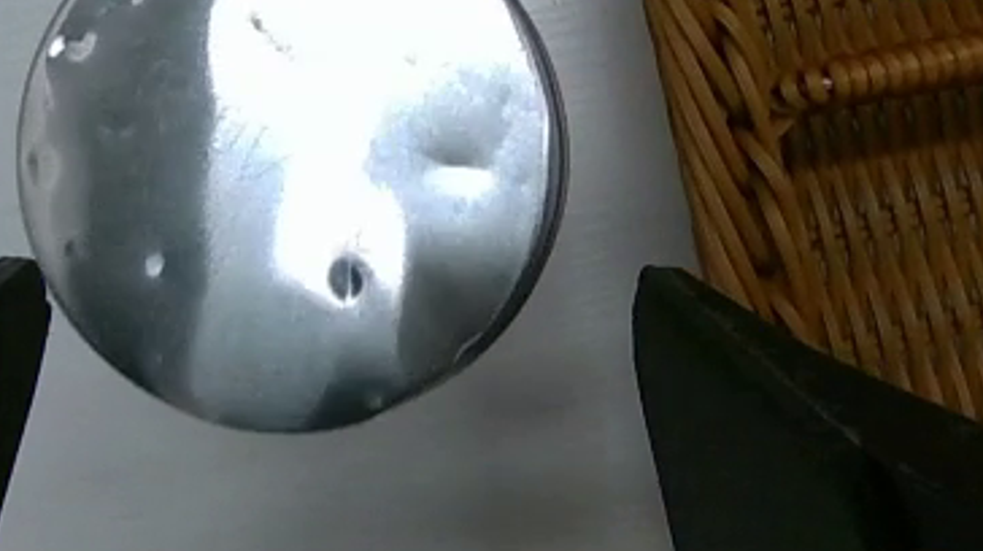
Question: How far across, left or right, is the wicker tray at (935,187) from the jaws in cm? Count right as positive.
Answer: +13.2

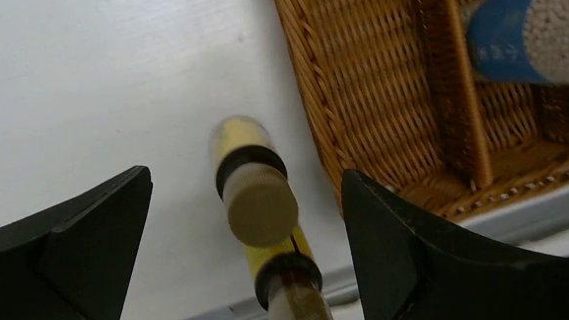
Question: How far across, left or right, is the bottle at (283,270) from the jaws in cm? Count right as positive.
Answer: +1.8

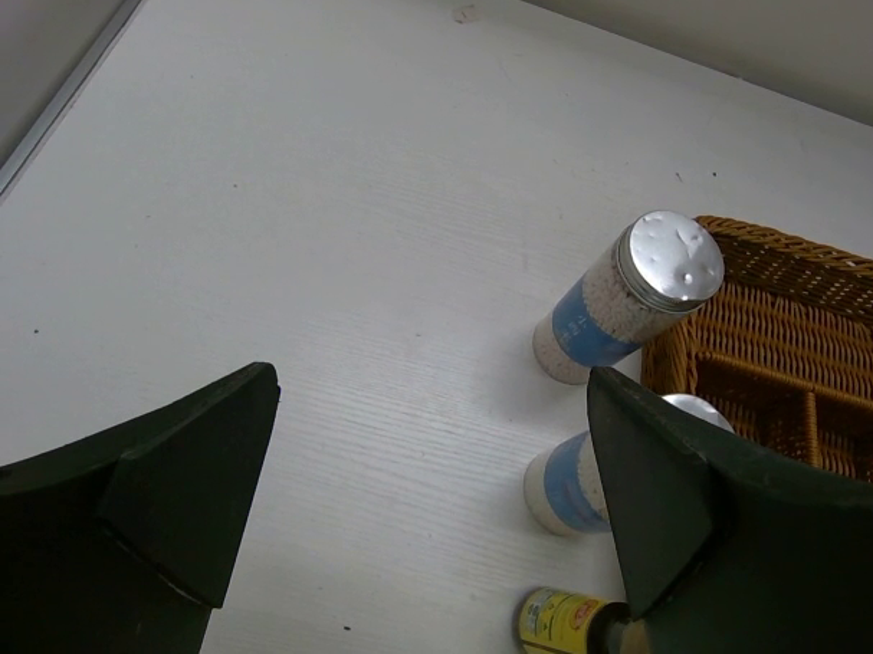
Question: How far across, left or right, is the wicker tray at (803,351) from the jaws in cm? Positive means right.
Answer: +30.2

